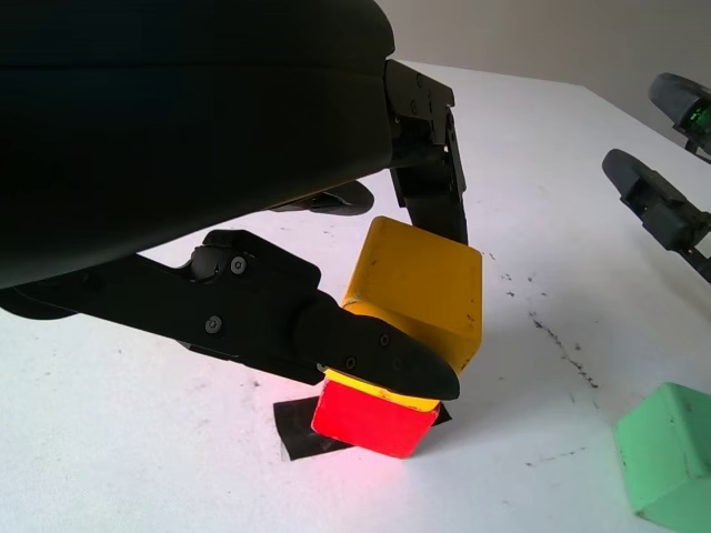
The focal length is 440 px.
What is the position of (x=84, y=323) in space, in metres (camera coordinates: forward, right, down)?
(0.201, -0.126, 0.029)

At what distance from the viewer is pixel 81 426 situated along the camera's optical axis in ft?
0.562

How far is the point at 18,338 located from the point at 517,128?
0.496m

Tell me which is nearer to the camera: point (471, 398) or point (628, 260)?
point (471, 398)

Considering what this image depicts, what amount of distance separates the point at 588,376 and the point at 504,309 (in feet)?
0.200

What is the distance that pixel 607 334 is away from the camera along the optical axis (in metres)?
0.287

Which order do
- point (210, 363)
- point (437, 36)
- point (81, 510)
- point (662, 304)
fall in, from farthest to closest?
point (437, 36)
point (662, 304)
point (210, 363)
point (81, 510)

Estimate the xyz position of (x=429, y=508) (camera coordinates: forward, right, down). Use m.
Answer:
(0.180, 0.031, 0.102)

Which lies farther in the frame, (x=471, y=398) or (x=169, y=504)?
(x=471, y=398)

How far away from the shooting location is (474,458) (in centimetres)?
20.2

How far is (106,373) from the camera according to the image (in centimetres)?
18.8

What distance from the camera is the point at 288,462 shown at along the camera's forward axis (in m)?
0.179

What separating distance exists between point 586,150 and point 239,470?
1.646ft

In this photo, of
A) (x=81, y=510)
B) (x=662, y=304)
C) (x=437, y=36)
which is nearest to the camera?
(x=81, y=510)

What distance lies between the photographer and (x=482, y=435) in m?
0.211

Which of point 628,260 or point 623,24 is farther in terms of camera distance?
point 623,24

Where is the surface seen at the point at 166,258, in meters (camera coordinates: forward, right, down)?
(0.238, -0.103, -0.002)

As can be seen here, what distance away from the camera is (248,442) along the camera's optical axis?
179 mm

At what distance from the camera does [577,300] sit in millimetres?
303

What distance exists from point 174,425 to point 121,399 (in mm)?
26

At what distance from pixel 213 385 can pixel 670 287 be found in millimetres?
350

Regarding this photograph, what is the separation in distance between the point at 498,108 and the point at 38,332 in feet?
1.699

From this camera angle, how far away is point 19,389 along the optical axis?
0.578 feet
